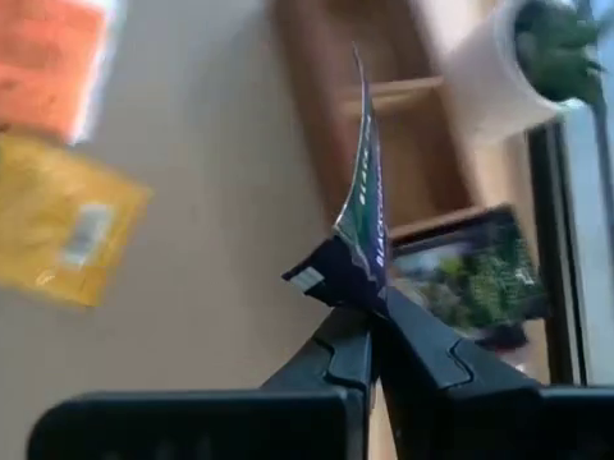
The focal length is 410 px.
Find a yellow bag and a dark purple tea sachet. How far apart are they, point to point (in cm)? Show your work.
Yellow bag: pixel (37, 211), depth: about 19.4 cm
Dark purple tea sachet: pixel (354, 275), depth: about 8.5 cm
Offset in the image plane: about 14.7 cm
Depth offset = 19.4 - 8.5 = 10.9 cm
Total distance = sqrt(offset in the image plane^2 + depth offset^2) = sqrt(14.7^2 + 10.9^2) = 18.3 cm
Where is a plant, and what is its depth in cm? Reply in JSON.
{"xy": [557, 32], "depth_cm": 22.8}
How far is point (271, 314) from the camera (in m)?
0.23
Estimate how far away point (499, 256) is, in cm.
22.3
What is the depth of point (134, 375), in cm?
20.1
